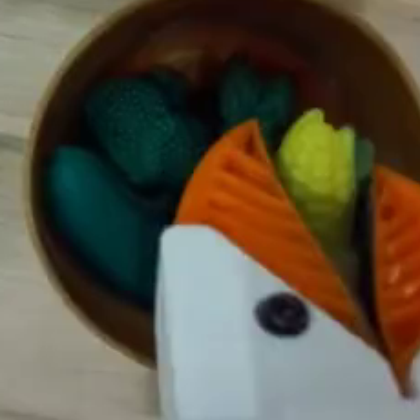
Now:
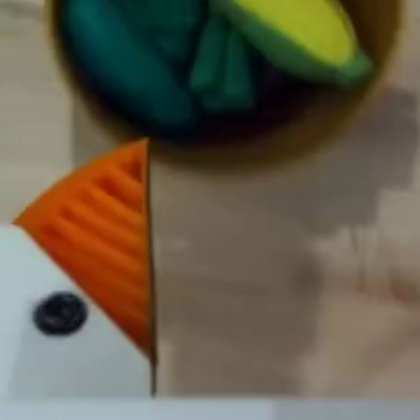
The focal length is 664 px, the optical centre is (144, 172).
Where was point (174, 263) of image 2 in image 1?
out of view
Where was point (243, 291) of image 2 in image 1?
out of view
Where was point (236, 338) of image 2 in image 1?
out of view
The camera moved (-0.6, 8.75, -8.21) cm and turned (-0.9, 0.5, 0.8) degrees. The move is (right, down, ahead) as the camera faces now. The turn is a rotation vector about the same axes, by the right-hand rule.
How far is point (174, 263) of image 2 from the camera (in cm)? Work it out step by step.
Match in image 1: out of view, so can't triangulate
Depth ≈ 34.8 cm
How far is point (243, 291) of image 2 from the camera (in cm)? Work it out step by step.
Match in image 1: out of view, so can't triangulate
Depth ≈ 34.8 cm
